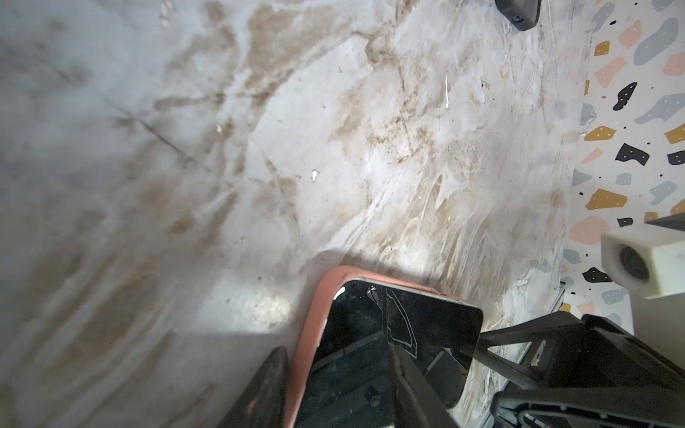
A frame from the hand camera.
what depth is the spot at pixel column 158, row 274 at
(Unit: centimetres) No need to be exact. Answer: approx. 7 centimetres
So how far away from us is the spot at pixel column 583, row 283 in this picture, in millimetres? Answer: approx. 528 millimetres
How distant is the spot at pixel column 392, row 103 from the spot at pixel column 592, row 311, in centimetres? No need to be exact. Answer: approx. 70 centimetres
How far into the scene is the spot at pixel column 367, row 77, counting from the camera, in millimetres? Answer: approx. 108 millimetres
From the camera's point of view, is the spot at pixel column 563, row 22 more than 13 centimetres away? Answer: yes
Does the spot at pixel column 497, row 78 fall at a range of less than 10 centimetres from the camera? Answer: no
